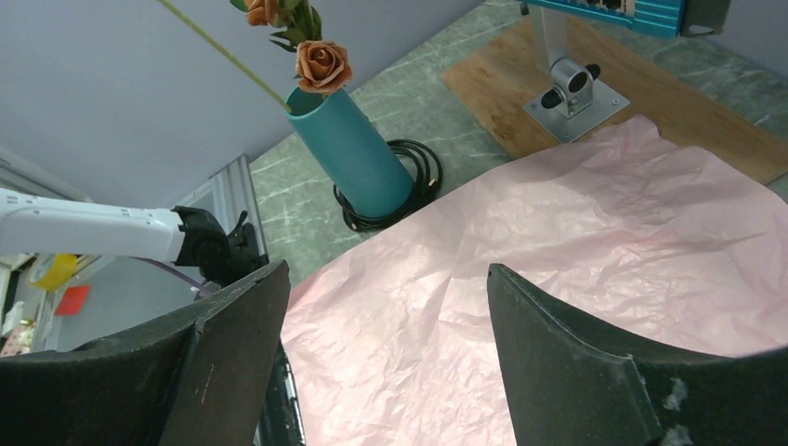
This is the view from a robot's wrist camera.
<question>To extend this photo's scene beyond the gripper, continuing away from the teal vase, should I add canvas on the right or left edge?</question>
<answer>right</answer>
<question>Suppose a person claims the teal vase is closer to the lens than the big peach rose at pixel x=323, y=70. Is that person right or wrong?</question>
<answer>wrong</answer>
<question>Compared with the teal vase, does the big peach rose at pixel x=323, y=70 have more room between it and the photo's top edge?</question>
<answer>no</answer>
<question>Dragging both straight at the camera, does the big peach rose at pixel x=323, y=70 reach it after the teal vase?</question>
<answer>no</answer>
<question>If a gradient fades the image to black at its top edge, which of the big peach rose at pixel x=323, y=70 or the teal vase would be dimmed more?</question>
<answer>the big peach rose</answer>
